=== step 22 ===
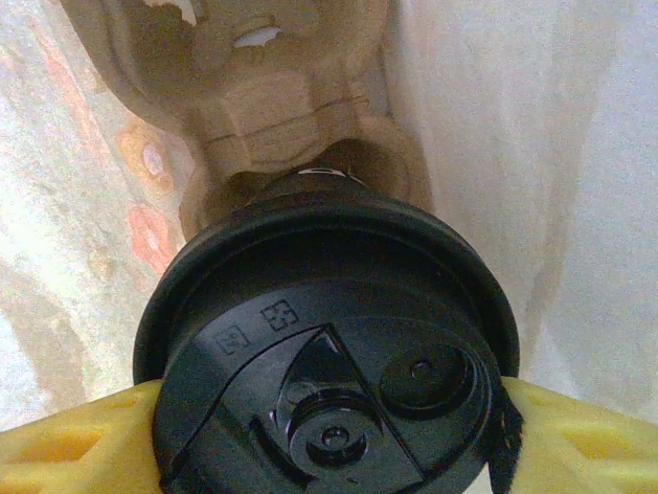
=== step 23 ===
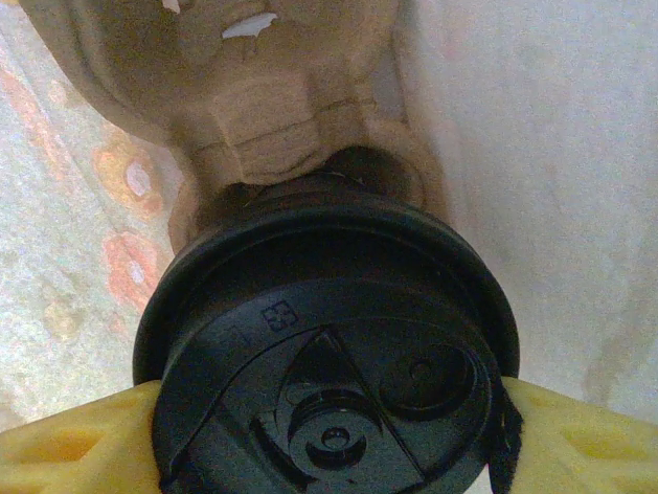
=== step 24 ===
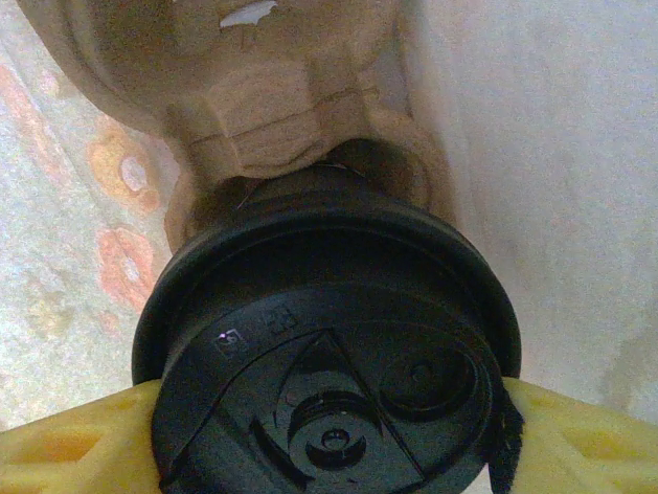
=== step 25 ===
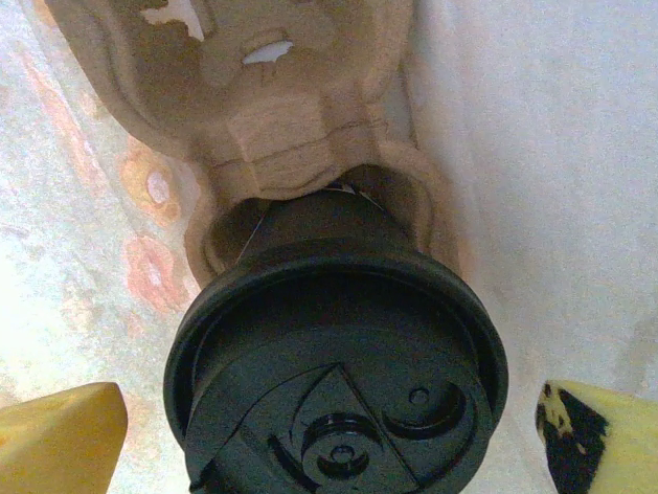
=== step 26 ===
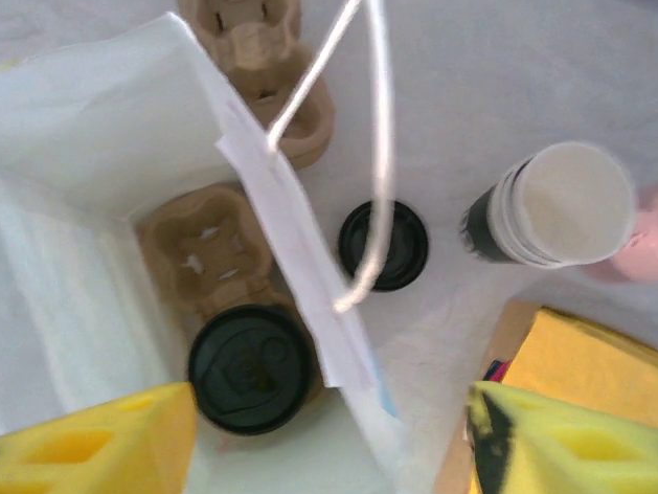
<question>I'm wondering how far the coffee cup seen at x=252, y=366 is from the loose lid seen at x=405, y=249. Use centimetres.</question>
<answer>about 20 cm</answer>
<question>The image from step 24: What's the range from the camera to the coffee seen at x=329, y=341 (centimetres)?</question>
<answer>about 7 cm</answer>
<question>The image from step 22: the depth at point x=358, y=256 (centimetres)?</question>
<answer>about 8 cm</answer>
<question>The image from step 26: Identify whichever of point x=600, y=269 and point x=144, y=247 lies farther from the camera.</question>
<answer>point x=600, y=269</answer>
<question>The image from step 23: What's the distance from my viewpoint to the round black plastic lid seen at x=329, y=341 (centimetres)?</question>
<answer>about 7 cm</answer>
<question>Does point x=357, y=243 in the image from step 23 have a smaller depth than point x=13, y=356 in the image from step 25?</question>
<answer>yes</answer>
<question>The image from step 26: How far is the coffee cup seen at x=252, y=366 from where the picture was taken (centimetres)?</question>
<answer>about 28 cm</answer>
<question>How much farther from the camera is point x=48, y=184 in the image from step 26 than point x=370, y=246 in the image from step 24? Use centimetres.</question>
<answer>16 cm</answer>
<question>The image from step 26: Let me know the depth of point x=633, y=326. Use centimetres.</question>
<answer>about 43 cm</answer>
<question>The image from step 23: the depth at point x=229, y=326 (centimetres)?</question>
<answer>about 7 cm</answer>
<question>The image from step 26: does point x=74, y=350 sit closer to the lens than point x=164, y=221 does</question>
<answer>yes</answer>
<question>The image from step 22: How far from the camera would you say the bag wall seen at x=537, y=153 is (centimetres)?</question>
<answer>about 20 cm</answer>
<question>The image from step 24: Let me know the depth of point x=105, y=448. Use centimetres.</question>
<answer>about 6 cm</answer>
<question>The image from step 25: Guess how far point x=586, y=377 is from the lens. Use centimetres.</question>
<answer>about 26 cm</answer>
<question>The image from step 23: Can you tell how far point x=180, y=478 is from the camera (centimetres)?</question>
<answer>about 8 cm</answer>
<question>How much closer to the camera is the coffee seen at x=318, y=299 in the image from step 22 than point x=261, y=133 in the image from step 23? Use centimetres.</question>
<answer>5 cm</answer>
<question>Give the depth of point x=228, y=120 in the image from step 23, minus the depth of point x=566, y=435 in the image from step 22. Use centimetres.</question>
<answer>5 cm</answer>
